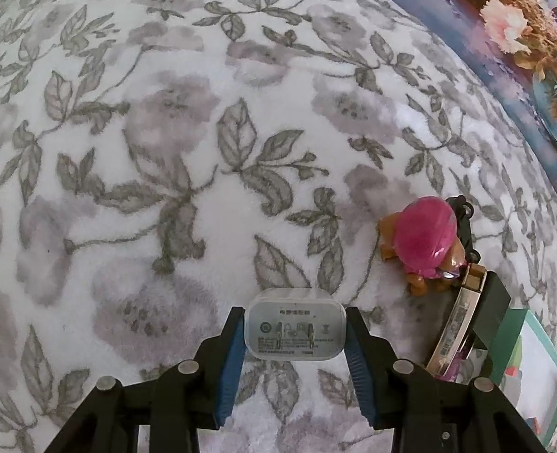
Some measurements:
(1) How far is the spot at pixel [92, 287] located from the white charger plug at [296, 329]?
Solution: ~0.111 m.
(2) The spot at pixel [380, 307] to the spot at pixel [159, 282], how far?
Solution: ~0.132 m.
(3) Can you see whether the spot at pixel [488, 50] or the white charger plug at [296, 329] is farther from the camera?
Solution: The spot at pixel [488, 50].
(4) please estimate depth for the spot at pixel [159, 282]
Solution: ~0.135 m.
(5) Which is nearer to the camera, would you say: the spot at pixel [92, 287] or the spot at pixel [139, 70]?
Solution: The spot at pixel [92, 287].
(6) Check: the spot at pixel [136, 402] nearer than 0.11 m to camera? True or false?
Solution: True.
